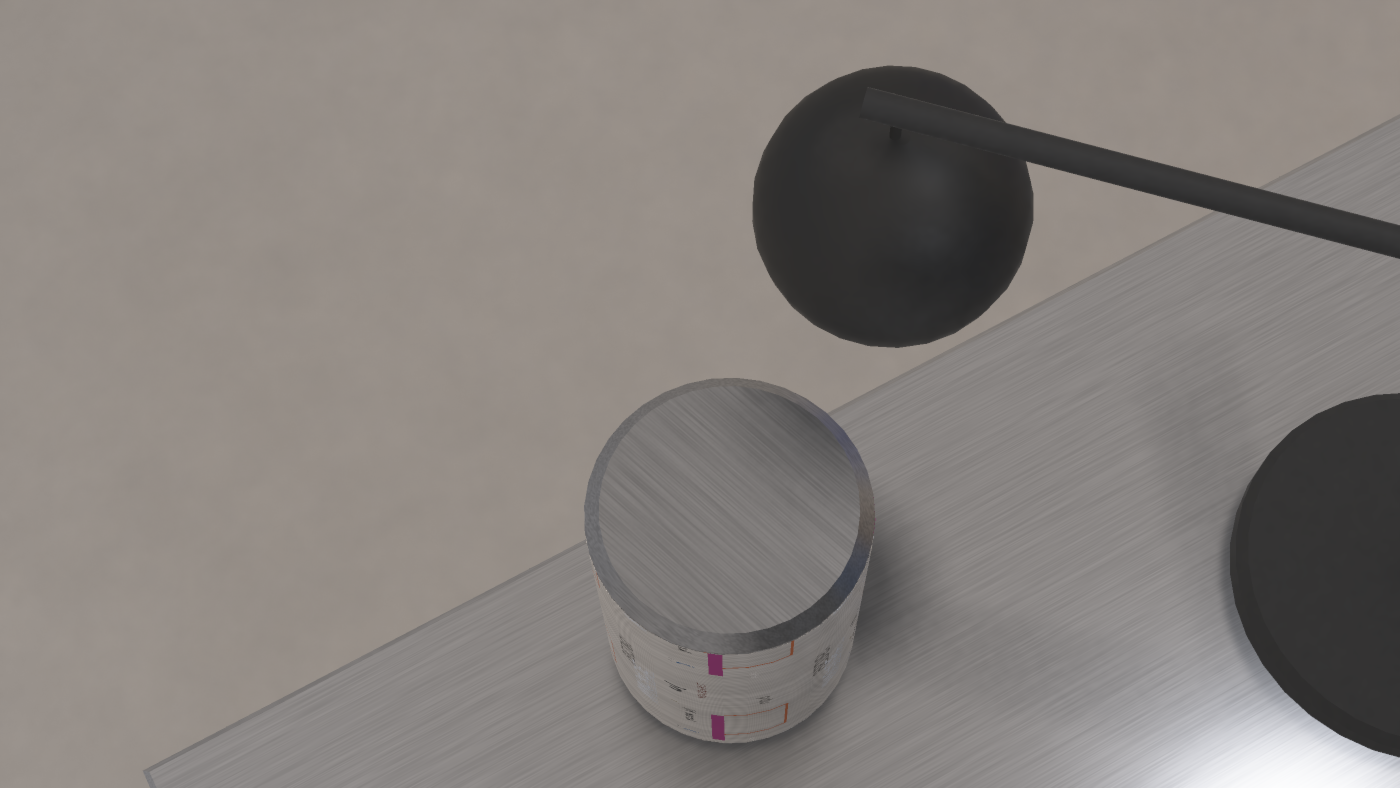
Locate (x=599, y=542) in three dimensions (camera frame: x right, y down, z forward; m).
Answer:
(-0.025, 0.037, 0.503)

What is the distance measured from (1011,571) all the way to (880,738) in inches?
2.60

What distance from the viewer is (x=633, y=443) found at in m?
0.511

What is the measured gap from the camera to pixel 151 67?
1526mm

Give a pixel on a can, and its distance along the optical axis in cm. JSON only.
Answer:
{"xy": [730, 556], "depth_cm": 50.0}

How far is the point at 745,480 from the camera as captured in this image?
19.97 inches

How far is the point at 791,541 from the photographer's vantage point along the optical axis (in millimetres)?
501

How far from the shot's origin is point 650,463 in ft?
1.671

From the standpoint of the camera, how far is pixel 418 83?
1.516m

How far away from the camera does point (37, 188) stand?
148.8cm

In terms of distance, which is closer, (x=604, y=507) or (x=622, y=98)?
(x=604, y=507)

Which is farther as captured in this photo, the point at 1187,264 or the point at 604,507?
the point at 1187,264

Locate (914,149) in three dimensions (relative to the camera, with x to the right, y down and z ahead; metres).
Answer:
(0.048, -0.055, 0.450)

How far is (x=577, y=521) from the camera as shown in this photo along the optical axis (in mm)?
1382

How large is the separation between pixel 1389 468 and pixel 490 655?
0.913ft

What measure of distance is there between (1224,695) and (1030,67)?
0.981 metres

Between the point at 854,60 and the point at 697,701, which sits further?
the point at 854,60

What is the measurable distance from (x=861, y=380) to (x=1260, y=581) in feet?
2.716
